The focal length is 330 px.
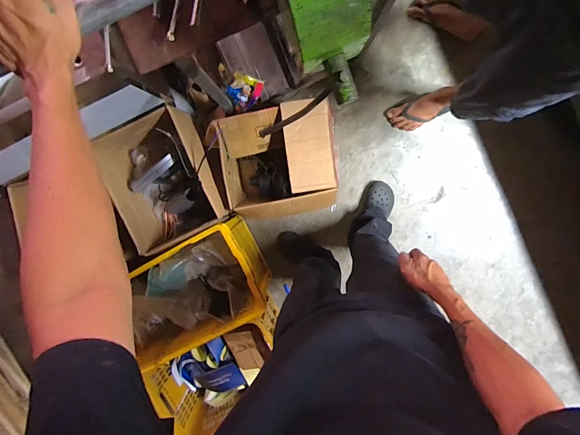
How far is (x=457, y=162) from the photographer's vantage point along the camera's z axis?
4.271ft

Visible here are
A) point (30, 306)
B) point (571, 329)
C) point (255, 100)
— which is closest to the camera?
point (30, 306)

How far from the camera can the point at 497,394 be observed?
0.410 meters

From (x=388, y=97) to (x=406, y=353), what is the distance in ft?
3.833

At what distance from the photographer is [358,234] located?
1.047 metres

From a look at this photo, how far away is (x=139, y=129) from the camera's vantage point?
1.112 metres

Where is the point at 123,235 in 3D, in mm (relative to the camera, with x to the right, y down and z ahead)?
(-560, 61, 1114)

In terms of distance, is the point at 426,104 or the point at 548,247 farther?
the point at 548,247

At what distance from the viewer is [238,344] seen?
4.019 ft

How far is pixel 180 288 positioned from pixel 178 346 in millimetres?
204

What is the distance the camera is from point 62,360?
0.240 m

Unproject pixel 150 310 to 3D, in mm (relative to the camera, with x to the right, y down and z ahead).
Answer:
(-486, 323, 1155)

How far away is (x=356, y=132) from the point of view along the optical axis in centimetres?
131.0

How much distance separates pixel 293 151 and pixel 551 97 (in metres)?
0.643

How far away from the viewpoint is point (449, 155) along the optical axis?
1.301 meters

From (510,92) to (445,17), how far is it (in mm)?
676

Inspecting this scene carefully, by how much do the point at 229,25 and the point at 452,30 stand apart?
99.7 centimetres

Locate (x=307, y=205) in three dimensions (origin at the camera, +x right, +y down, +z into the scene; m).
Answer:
(0.059, -0.041, 1.109)

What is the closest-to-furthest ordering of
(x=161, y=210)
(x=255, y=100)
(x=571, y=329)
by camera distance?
(x=255, y=100), (x=161, y=210), (x=571, y=329)

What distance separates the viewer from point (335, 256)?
4.461ft

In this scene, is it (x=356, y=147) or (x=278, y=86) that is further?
(x=356, y=147)

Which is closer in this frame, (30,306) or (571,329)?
(30,306)

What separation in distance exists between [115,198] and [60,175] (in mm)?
822
